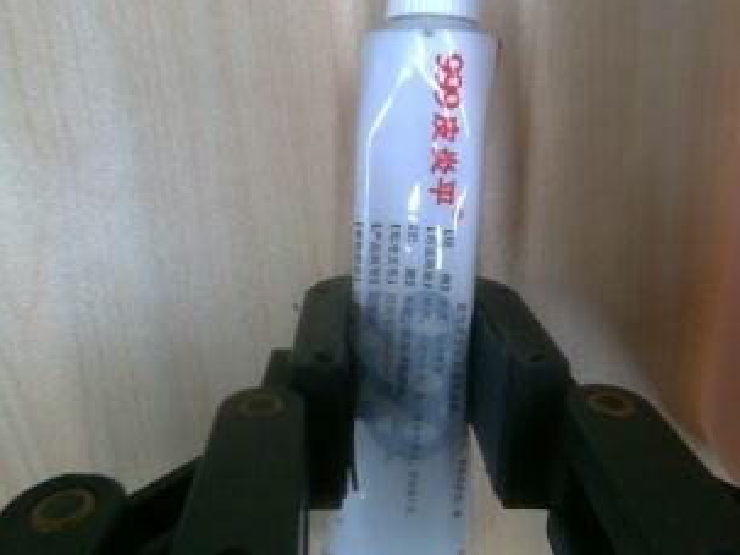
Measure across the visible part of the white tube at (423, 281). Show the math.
Physical size ~ 1.8 cm
Edge pixels: (354, 276), (473, 286)
Size in the image = sqrt((473 - 354)**2 + (286 - 276)**2) = 119 px
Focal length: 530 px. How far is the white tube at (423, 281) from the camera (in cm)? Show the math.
Distance from the camera = focal length * physical size / size in the image = 530 * 1.8 / 119 = 8.0 cm
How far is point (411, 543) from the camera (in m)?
0.090
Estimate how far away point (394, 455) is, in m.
0.084
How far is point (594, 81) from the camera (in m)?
0.105
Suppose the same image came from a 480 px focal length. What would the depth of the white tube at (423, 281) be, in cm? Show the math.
Distance from the camera = focal length * physical size / size in the image = 480 * 1.8 / 119 = 7.3 cm
